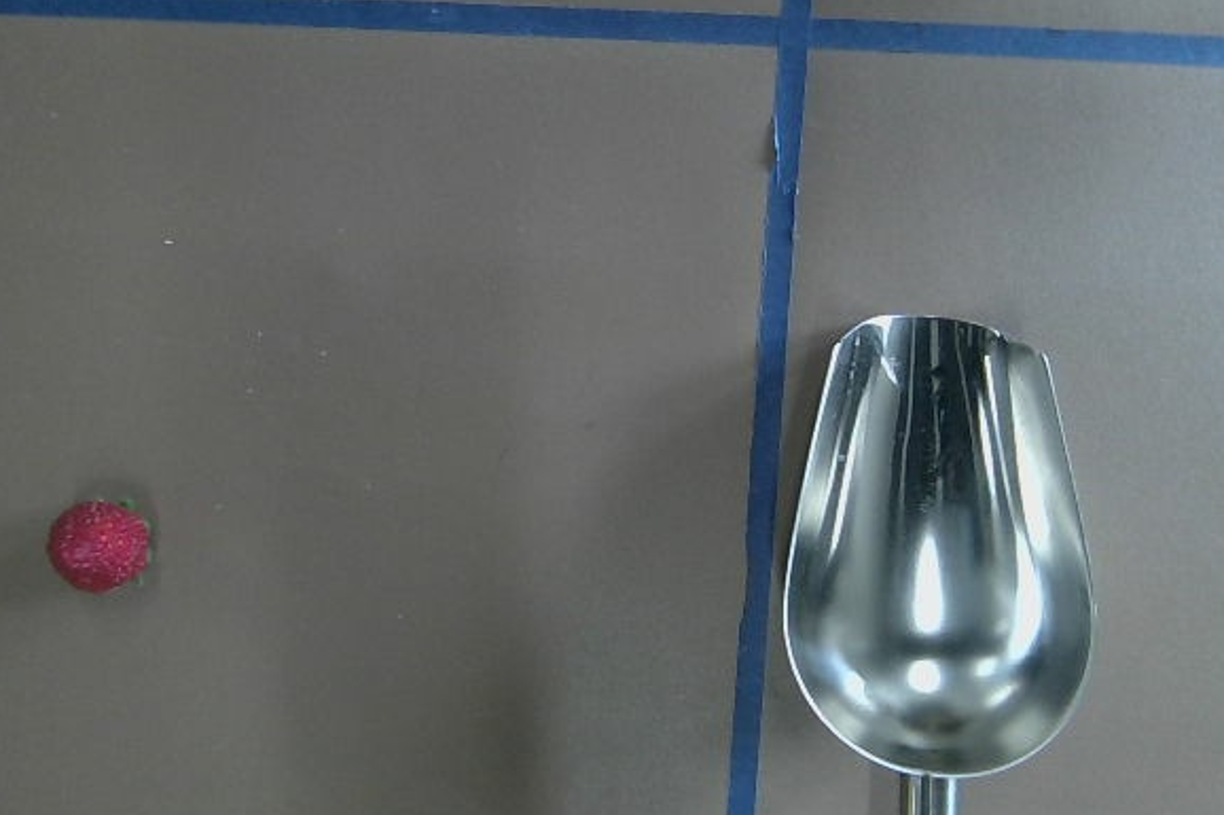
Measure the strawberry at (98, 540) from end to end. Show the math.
Actual size ≈ 3.1 cm
Opposite edges: (98, 500), (98, 591)
Apparent size = 591 - 500 = 91 px
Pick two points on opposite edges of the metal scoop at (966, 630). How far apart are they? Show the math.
Actual size ≈ 9.5 cm
Opposite edges: (784, 620), (1091, 637)
Apparent size = √((1091 - 784)² + (637 - 620)²) = 307 px
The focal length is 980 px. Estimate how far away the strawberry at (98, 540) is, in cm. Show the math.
Distance = focal length × actual size / apparent size = 980 × 3.1 / 91 = 33.4 cm
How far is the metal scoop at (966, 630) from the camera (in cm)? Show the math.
Distance = focal length × actual size / apparent size = 980 × 9.5 / 307 = 30.3 cm
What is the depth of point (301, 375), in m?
0.345
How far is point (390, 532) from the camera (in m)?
0.349
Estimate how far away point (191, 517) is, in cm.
35.1
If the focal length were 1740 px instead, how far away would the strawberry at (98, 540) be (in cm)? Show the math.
Distance = focal length × actual size / apparent size = 1740 × 3.1 / 91 = 59.3 cm
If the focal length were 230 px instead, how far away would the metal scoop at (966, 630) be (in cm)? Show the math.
Distance = focal length × actual size / apparent size = 230 × 9.5 / 307 = 7.1 cm
